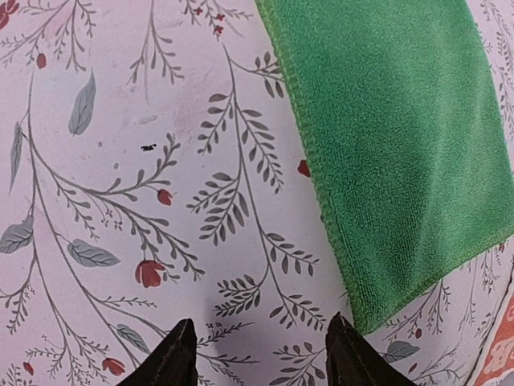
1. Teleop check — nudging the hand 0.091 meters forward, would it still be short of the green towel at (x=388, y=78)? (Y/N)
N
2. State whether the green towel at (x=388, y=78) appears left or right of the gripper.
right
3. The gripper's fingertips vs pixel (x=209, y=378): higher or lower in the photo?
higher
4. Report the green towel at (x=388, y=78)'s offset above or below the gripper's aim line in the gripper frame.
0.088 meters up
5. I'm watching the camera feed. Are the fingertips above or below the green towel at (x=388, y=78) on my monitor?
below
